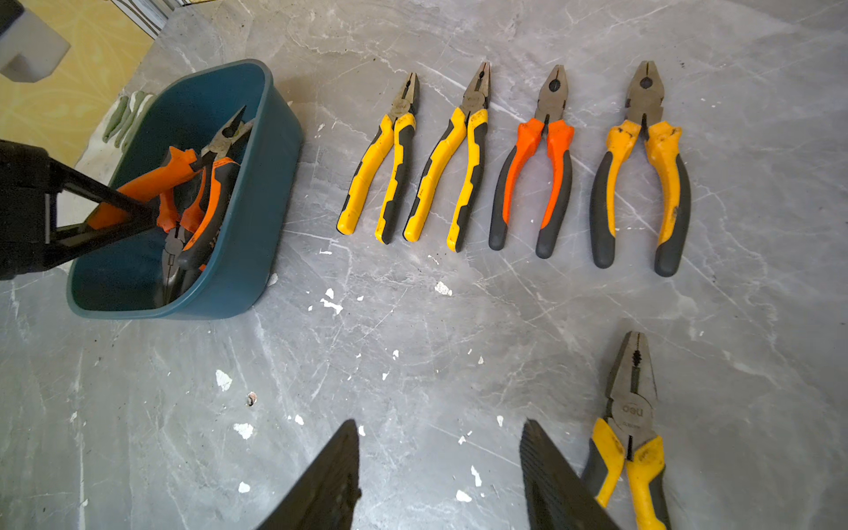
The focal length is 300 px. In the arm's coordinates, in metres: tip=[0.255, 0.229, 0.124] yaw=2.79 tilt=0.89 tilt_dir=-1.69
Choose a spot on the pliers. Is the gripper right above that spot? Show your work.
Pliers: at (552, 98)
Where the gripper would land: (480, 417)
Gap right in the picture ~ 0.074 m
Gap up in the picture ~ 0.227 m
Picture right, in the arm's axes = (cos(yaw), sin(yaw)) = (cos(2.79), sin(2.79)) = (-0.939, 0.344)
Picture up, in the arm's axes = (-sin(yaw), cos(yaw)) = (-0.344, -0.939)
Move = gap right * picture right + gap up * picture up = 0.074 * (-0.939, 0.344) + 0.227 * (-0.344, -0.939) = (-0.148, -0.188) m
Goal = tip + move = (0.255, 0.229) + (-0.148, -0.188) = (0.107, 0.041) m
Length of the move = sqrt((-0.148)**2 + (-0.188)**2) = 0.239 m
Lined up (within 0.02 m)? 0.239 >= 0.02, so no
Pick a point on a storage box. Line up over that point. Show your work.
Storage box: at (256, 183)
Where the gripper would land: (480, 417)
Gap right in the picture ~ -0.181 m
Gap up in the picture ~ 0.171 m
Picture right, in the arm's axes = (cos(yaw), sin(yaw)) = (cos(2.79), sin(2.79)) = (-0.939, 0.344)
Picture up, in the arm's axes = (-sin(yaw), cos(yaw)) = (-0.344, -0.939)
Move = gap right * picture right + gap up * picture up = -0.181 * (-0.939, 0.344) + 0.171 * (-0.344, -0.939) = (0.111, -0.223) m
Goal = tip + move = (0.255, 0.229) + (0.111, -0.223) = (0.366, 0.006) m
Length of the move = sqrt(0.111**2 + (-0.223)**2) = 0.249 m
Lined up before moving (within 0.02 m)? 0.249 >= 0.02, so no
